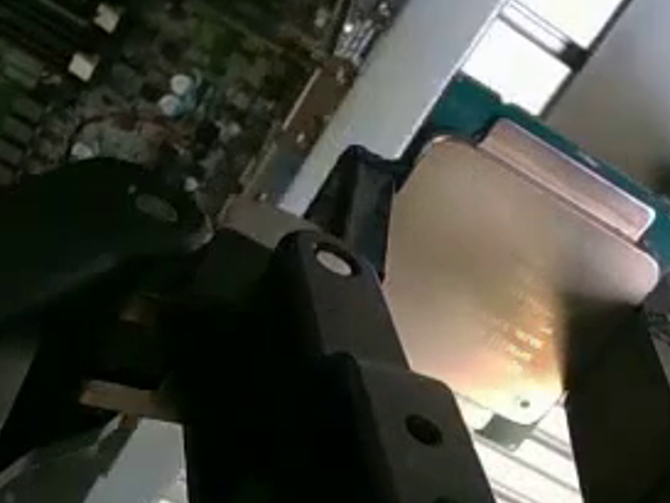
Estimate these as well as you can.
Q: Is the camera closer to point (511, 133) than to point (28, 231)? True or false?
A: false
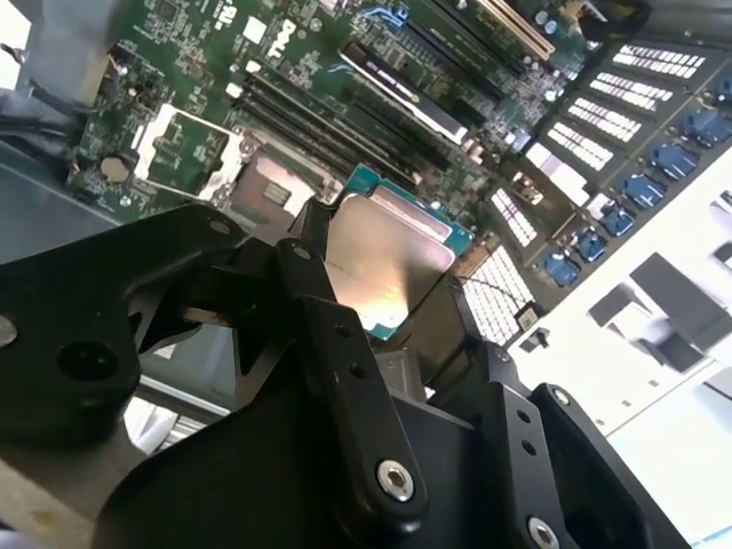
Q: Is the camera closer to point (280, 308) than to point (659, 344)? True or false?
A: true
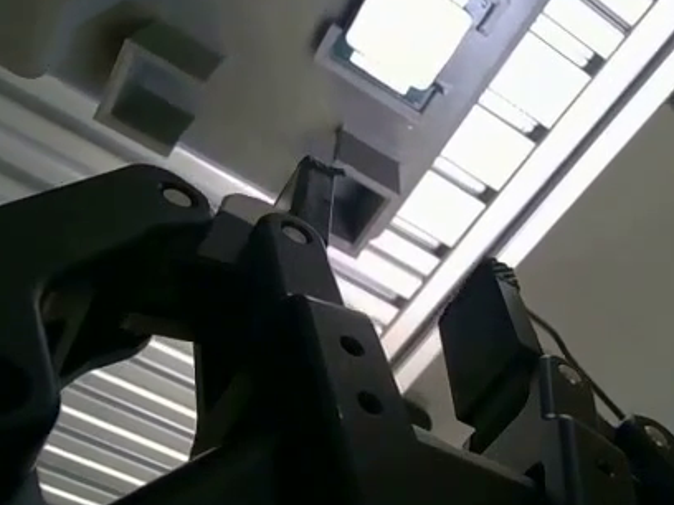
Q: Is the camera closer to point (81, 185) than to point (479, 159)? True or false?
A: true
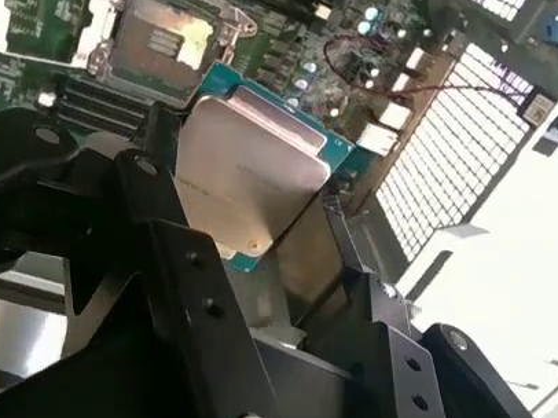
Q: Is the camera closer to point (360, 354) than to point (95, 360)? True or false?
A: false
